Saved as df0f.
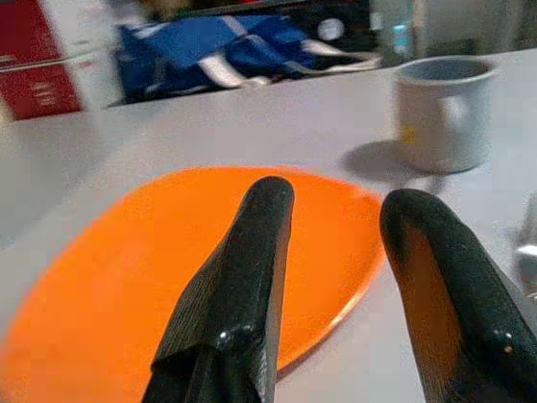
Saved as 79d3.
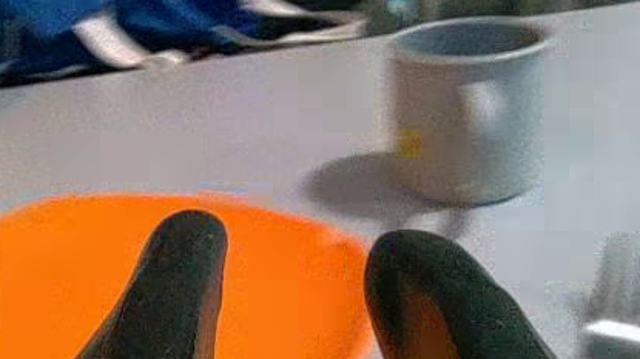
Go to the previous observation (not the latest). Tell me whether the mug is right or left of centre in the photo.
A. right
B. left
A
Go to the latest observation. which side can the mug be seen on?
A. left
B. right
B
